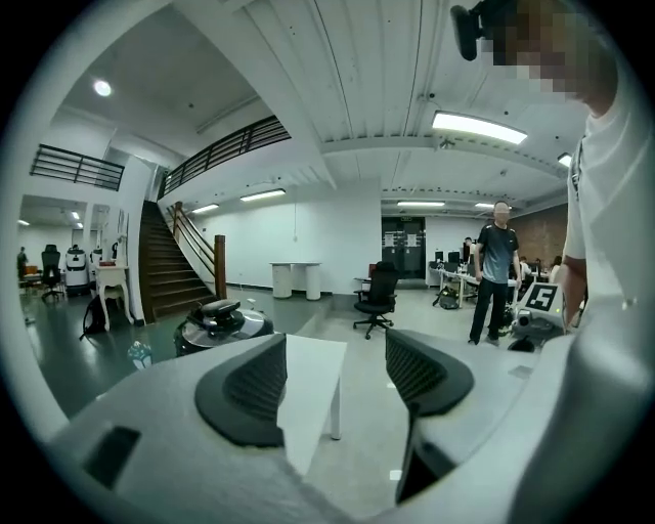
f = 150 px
The cooker at x=221, y=321 lies at a distance from the spot at x=235, y=176 of about 3.6 meters.
The distance from the camera to the cooker at x=221, y=321 is 0.3 meters.
Of the spot at x=362, y=326 and the spot at x=361, y=122, the shallower in depth is the spot at x=361, y=122.
The distance separating the spot at x=362, y=326 and the spot at x=361, y=122 is roughly 3.0 meters.
In this photo, of the spot at x=263, y=214 and the spot at x=221, y=169, the more distant one is the spot at x=263, y=214.
Measured in 3D, the distance from the spot at x=221, y=169 to the spot at x=263, y=214 is 1.5 meters.
